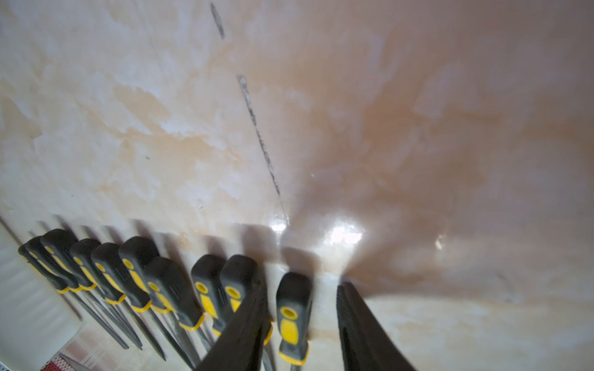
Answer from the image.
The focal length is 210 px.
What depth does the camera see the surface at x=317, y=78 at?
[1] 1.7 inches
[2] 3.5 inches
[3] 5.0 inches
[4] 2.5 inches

[4] 2.5 inches

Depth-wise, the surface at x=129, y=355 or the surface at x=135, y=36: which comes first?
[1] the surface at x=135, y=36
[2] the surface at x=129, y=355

[1] the surface at x=135, y=36

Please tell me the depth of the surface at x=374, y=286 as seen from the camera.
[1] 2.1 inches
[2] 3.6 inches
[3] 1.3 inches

[2] 3.6 inches

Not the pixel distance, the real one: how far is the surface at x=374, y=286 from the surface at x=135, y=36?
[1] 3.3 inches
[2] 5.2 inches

[2] 5.2 inches

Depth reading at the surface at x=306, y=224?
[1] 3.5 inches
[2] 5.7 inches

[1] 3.5 inches

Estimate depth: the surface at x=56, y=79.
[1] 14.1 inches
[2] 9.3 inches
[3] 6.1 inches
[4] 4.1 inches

[4] 4.1 inches

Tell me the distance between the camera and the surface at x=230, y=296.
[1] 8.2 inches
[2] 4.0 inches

[2] 4.0 inches

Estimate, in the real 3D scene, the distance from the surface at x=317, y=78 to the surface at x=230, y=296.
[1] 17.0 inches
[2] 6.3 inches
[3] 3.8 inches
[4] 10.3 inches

[3] 3.8 inches

